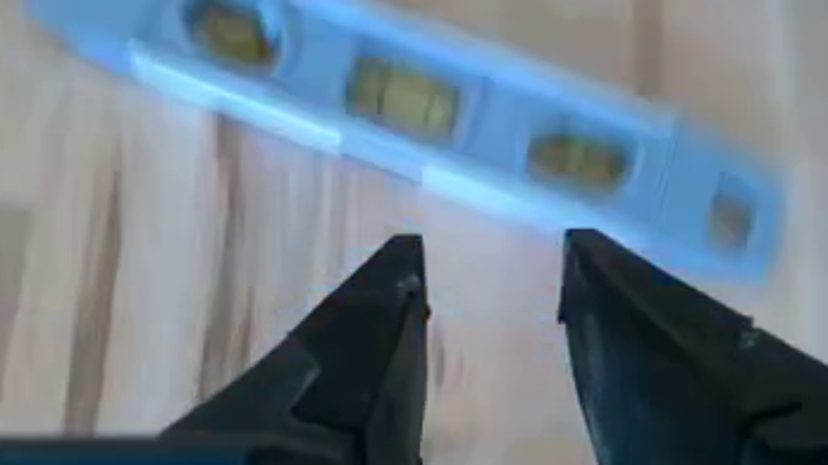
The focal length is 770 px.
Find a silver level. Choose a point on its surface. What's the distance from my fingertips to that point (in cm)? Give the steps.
Where the fingertips would meet: at (494, 268), depth ≈ 10.9 cm
Silver level: at (275, 48), depth ≈ 22.3 cm
Forward = object depth − fingertip depth = 22.3 − 10.9 = 11.4 cm
Right of the fingertips ≈ -5.2 cm
Down from the fingertips ≈ -4.4 cm
Distance = √(forward² + right² + down²) = √(11.4² + (-5.2)² + (-4.4)²) = 13.3 cm
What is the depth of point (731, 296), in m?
0.227
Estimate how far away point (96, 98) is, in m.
0.227
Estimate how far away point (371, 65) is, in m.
0.226
